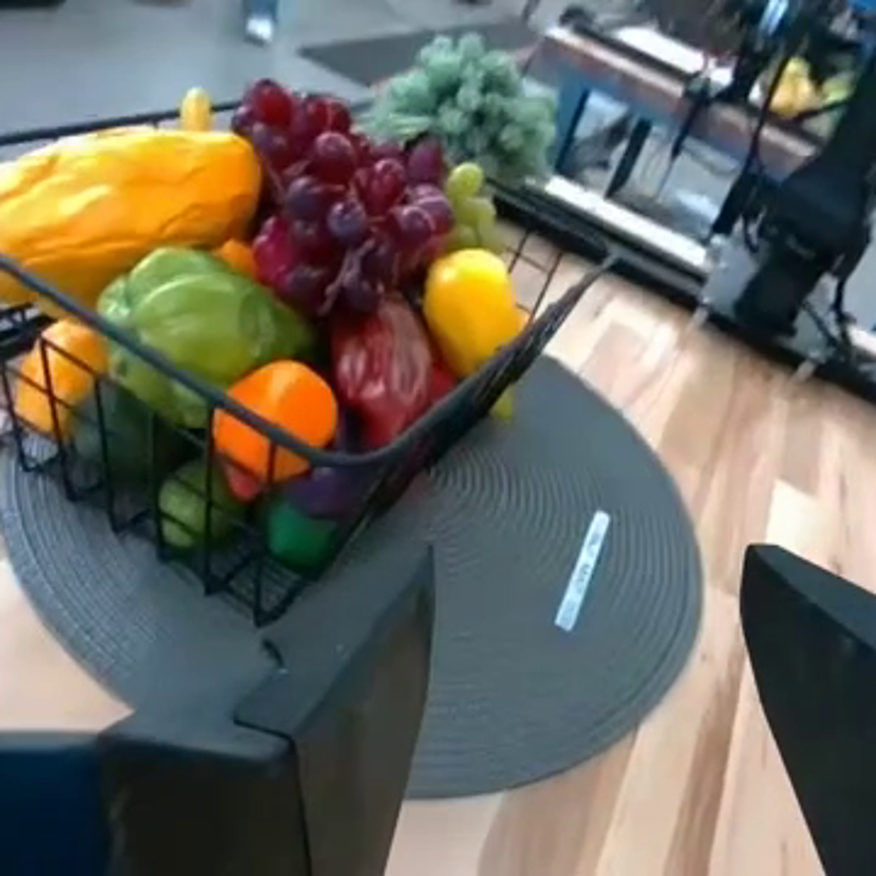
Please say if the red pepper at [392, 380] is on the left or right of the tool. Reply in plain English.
In the photo, the red pepper at [392, 380] is found to the left of the gripper.
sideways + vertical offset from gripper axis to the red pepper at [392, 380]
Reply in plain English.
The alignment correction needed for the red pepper at [392, 380] in gripper coordinates is 6.4 cm to the left and 2.6 cm down.
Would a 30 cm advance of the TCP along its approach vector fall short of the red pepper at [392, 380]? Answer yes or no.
no
